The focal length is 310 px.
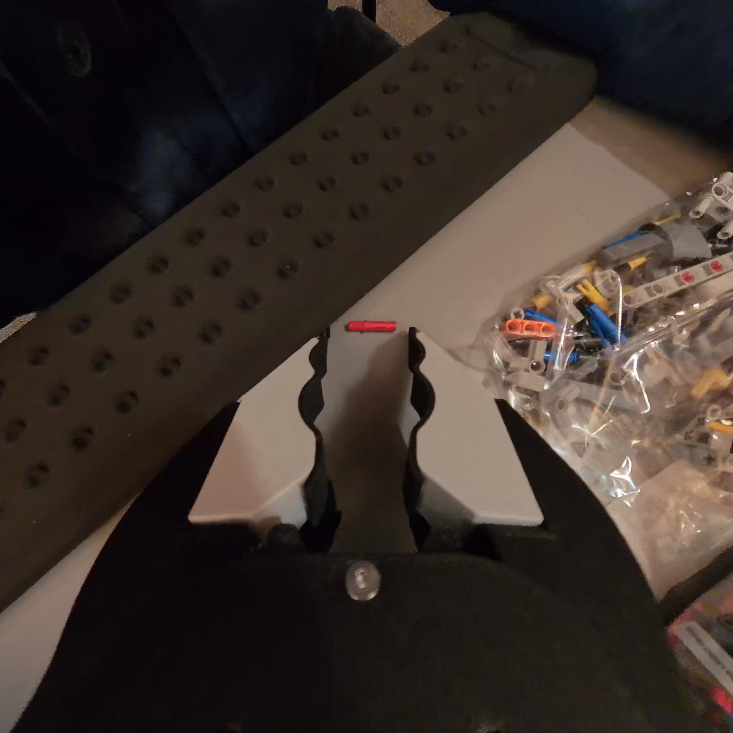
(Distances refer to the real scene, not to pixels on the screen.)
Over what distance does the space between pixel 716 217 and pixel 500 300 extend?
103 mm

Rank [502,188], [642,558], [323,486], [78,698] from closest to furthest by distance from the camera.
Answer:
[78,698]
[323,486]
[642,558]
[502,188]

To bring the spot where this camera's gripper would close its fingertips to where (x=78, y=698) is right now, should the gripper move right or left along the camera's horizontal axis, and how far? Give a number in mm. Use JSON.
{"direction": "left", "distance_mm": 37}

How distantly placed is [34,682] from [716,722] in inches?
9.78

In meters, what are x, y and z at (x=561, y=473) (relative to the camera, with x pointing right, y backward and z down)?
(0.045, -0.072, 0.025)

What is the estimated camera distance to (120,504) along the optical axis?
0.135 m

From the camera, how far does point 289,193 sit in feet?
0.499

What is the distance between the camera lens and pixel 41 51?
0.102 metres

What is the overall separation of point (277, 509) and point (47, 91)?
16.4 cm

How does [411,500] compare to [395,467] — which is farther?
[395,467]

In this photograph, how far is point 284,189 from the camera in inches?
6.01

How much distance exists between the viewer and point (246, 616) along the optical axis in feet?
0.148

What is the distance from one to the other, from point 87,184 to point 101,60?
4.8cm

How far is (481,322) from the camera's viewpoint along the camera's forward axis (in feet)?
0.520

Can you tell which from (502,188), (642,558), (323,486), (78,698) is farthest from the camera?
(502,188)

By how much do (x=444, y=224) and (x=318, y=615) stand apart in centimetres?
17.0

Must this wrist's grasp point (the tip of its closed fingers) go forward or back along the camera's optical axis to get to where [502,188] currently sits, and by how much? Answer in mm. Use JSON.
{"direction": "forward", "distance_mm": 21}

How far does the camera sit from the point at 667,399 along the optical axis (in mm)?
141

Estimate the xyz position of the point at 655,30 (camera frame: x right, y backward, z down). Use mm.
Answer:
(135, -143, -156)

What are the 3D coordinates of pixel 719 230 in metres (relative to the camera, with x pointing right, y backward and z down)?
(0.171, -0.149, -0.066)

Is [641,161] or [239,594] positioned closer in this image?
[239,594]

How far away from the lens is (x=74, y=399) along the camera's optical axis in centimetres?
13.3

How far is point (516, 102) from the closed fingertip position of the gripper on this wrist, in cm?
14.3

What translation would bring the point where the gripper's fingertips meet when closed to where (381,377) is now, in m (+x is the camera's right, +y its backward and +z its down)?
(0.007, -0.002, 0.020)

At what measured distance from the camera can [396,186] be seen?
150 millimetres

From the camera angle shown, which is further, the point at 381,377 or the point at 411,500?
the point at 381,377
